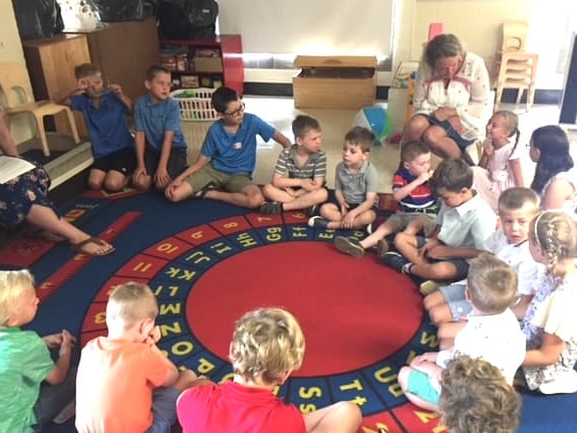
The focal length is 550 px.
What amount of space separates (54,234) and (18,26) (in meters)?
1.77

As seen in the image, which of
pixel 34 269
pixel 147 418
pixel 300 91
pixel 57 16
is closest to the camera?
pixel 147 418

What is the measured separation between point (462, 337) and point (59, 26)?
383 cm

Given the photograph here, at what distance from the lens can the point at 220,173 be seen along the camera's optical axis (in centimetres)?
352

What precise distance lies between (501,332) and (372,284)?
0.99m

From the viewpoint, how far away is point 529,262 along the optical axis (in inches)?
79.7

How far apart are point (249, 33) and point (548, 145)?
380 cm

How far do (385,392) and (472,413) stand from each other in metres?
0.78

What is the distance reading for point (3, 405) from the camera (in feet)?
5.31

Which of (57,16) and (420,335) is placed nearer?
(420,335)

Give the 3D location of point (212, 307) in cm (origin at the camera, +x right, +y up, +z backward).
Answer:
(-33, -40, -240)

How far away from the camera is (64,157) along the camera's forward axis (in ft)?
11.6

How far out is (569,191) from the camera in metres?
2.45

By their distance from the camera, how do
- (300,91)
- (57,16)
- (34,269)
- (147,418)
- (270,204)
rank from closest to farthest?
1. (147,418)
2. (34,269)
3. (270,204)
4. (57,16)
5. (300,91)

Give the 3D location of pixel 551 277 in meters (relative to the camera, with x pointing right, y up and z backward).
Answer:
(0.84, -0.20, -1.74)

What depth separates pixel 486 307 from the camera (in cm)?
160

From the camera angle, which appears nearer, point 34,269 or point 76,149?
point 34,269

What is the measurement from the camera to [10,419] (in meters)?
1.67

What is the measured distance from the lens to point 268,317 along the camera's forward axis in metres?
1.34

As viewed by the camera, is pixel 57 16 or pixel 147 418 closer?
pixel 147 418

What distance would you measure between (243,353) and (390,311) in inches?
47.4

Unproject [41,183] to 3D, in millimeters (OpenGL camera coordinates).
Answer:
(-1317, 176, -2931)

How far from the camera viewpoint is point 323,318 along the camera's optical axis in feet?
7.59
